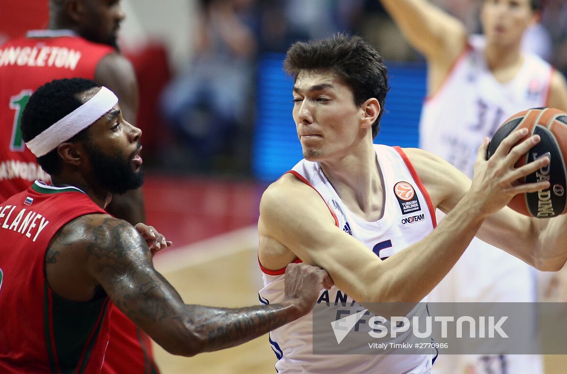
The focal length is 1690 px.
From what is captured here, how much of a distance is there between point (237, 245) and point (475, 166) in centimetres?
1267

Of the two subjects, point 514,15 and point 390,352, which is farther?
point 514,15

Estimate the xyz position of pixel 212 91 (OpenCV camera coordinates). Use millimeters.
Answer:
(-1025, -1378, 24372)

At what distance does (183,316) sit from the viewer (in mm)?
5308

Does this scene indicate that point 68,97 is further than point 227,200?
No

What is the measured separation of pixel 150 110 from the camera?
1023 inches

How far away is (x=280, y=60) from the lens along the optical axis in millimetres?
22540

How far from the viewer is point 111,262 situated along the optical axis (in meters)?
5.37

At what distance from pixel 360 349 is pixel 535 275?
405cm

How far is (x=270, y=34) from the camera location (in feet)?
78.2

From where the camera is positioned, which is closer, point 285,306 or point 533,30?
point 285,306

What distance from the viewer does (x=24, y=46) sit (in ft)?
27.7

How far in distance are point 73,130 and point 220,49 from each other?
19.0 metres

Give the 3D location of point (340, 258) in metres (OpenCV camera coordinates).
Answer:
(0.20, 0.25, 5.87)

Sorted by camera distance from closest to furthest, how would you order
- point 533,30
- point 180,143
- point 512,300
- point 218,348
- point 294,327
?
point 218,348, point 294,327, point 512,300, point 533,30, point 180,143

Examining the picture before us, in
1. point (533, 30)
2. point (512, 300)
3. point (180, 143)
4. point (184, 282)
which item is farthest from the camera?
point (180, 143)

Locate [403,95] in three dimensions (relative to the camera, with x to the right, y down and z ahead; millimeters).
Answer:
(1516, -1158, 21334)

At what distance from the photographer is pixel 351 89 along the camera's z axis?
21.3ft

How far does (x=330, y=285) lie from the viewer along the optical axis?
5.97 metres

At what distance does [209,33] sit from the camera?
2513 centimetres

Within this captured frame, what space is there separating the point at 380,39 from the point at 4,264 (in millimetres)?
17397

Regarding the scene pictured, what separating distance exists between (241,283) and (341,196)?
9.85m

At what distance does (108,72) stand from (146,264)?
2.85m
